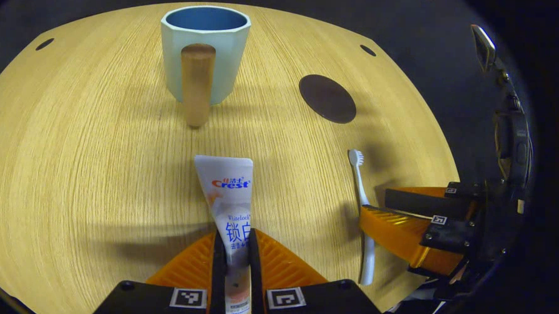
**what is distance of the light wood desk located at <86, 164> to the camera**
Approx. 12.5 cm.

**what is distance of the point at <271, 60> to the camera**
Approx. 27.2 cm.

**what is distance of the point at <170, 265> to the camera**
Approx. 8.6 cm.

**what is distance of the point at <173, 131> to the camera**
Approx. 17.4 cm.

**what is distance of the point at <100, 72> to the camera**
Approx. 17.0 cm.

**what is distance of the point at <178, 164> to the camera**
Approx. 16.3 cm.

